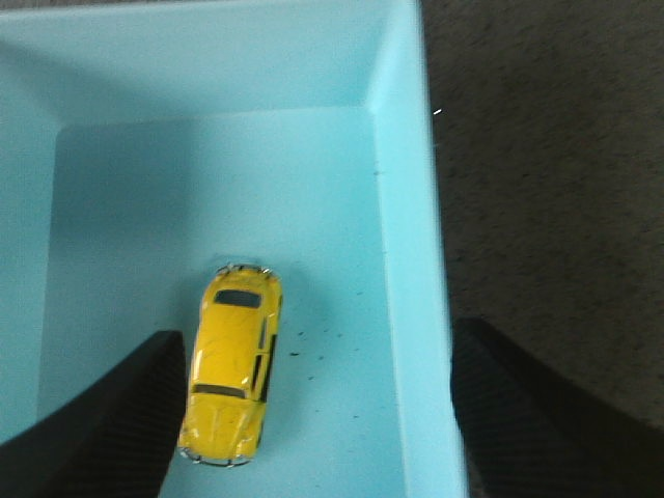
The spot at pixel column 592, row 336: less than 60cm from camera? yes
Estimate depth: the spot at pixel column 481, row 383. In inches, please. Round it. roughly 4in
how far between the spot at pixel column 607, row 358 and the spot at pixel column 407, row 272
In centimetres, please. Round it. roughly 15cm
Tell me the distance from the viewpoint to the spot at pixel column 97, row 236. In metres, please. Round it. roughly 0.33m
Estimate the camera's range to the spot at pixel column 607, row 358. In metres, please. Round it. roughly 0.32m
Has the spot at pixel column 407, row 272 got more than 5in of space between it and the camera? yes
